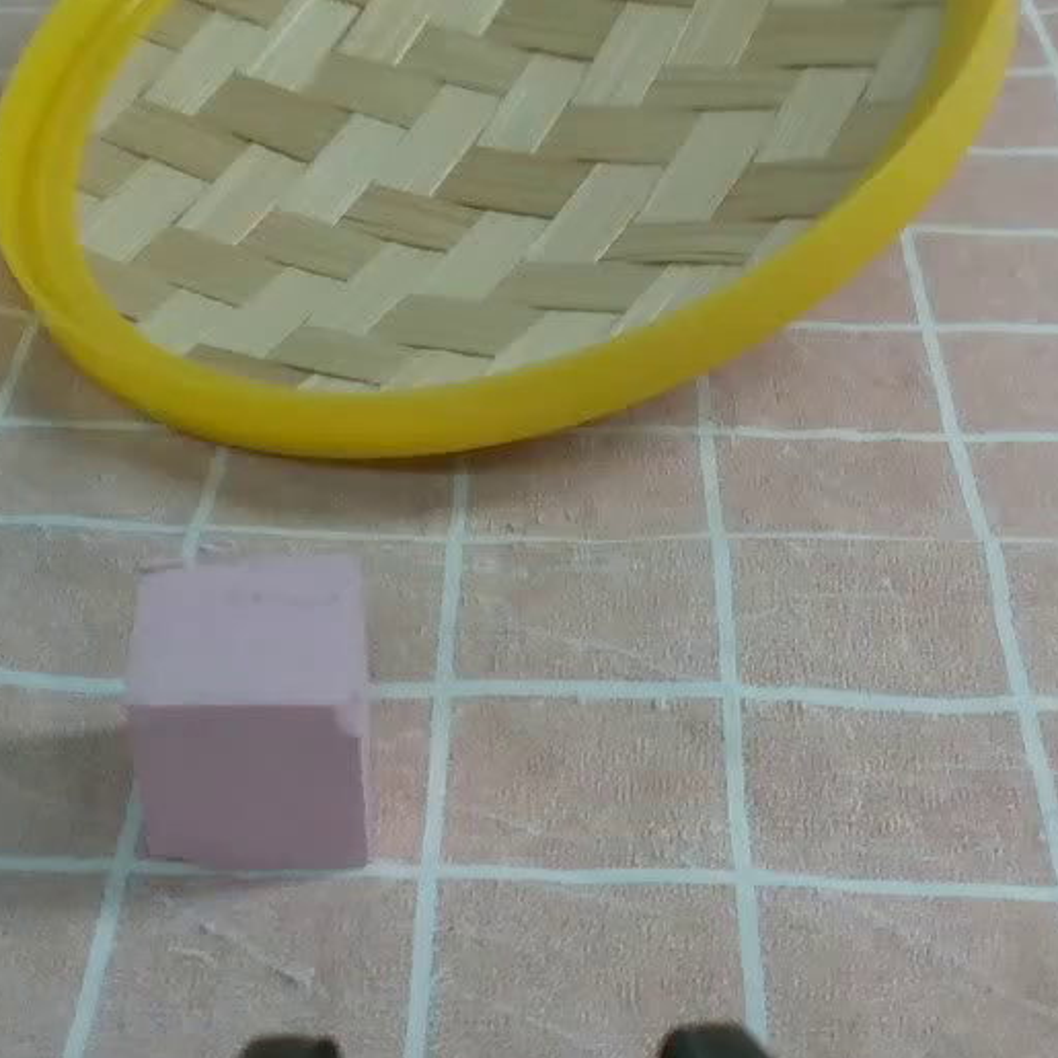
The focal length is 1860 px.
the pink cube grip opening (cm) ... 3.5
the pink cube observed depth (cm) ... 27.5
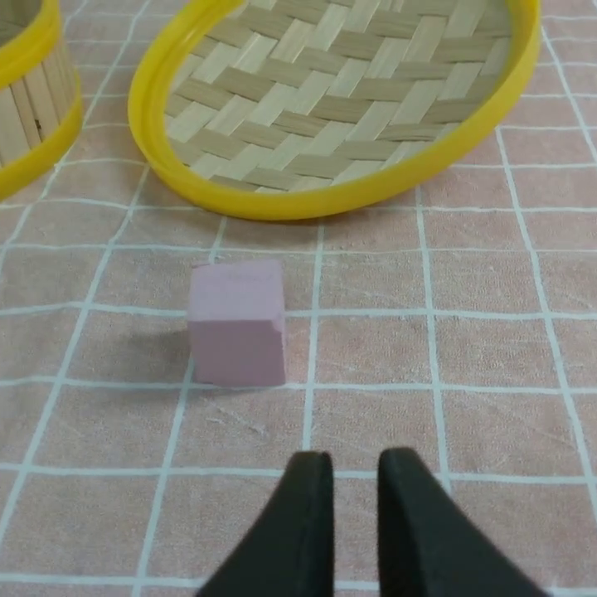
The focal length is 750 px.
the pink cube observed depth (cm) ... 28.6
